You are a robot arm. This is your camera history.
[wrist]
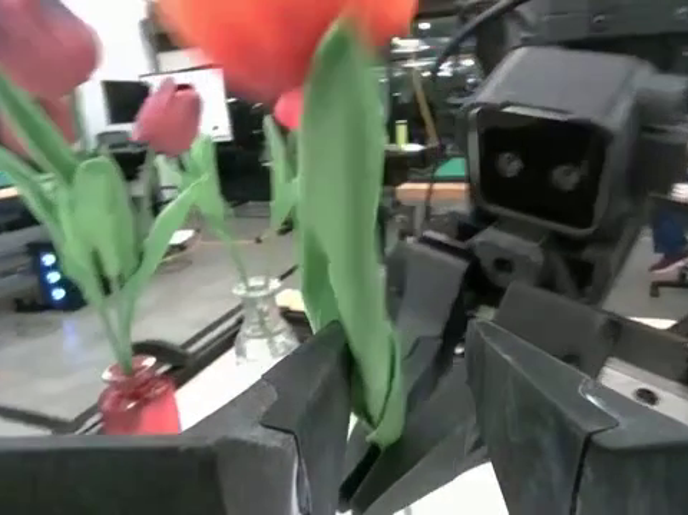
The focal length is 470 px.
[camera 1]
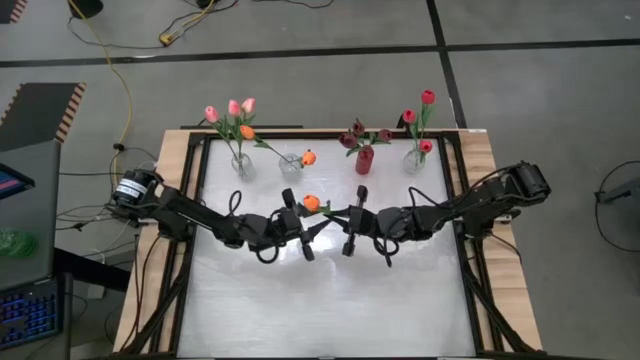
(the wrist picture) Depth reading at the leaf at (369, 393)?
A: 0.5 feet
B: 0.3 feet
B: 0.3 feet
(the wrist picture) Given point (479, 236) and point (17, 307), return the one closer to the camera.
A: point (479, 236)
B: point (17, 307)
A: point (479, 236)
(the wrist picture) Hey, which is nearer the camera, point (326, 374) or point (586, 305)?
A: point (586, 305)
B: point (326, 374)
B: point (326, 374)
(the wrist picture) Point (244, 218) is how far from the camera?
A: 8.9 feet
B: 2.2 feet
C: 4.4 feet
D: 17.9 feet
D: 17.9 feet
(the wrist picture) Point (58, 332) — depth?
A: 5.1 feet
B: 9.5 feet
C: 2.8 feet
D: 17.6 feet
B: 9.5 feet
